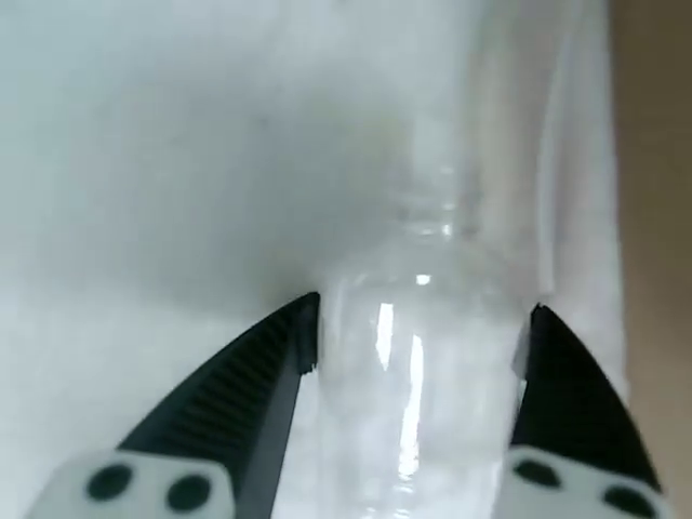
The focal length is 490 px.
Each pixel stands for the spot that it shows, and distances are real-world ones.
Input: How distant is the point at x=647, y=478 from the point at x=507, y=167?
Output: They're about 2.9 inches apart.
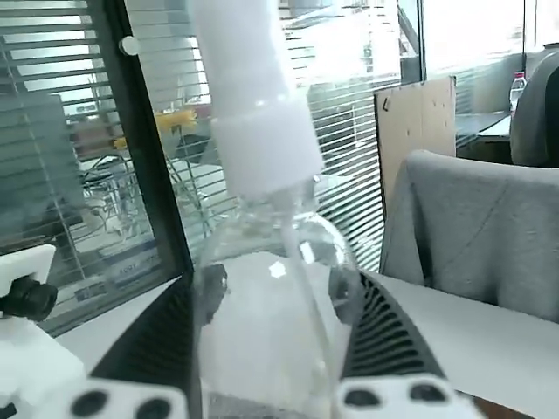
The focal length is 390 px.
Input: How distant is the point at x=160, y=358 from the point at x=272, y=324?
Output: They're about 1.0 inches apart.
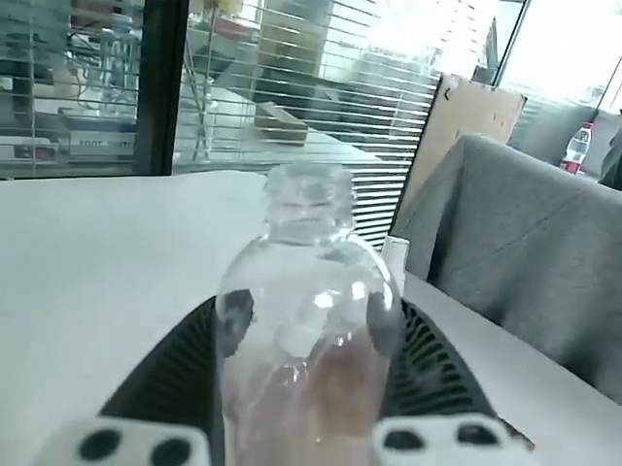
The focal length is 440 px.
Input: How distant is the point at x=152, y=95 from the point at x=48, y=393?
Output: They're about 21.3 inches apart.
